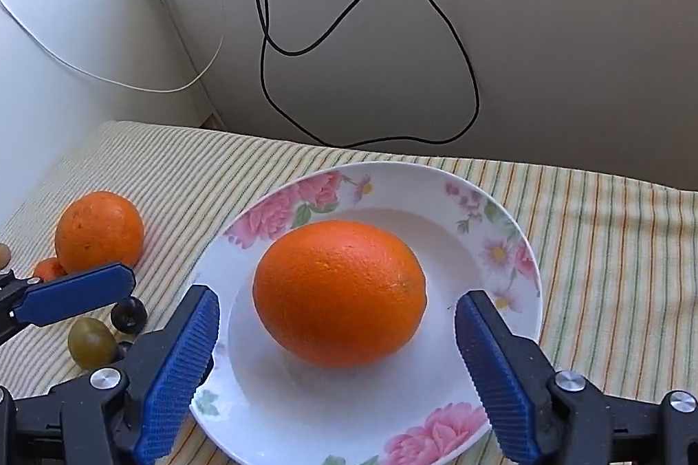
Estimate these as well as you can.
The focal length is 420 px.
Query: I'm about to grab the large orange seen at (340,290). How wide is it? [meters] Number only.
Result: 0.072
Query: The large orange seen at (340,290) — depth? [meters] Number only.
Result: 0.156
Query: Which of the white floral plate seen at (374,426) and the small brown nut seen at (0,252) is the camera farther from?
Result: small brown nut
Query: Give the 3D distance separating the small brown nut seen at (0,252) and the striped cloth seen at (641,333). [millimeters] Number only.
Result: 514
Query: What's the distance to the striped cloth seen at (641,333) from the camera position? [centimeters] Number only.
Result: 15.3
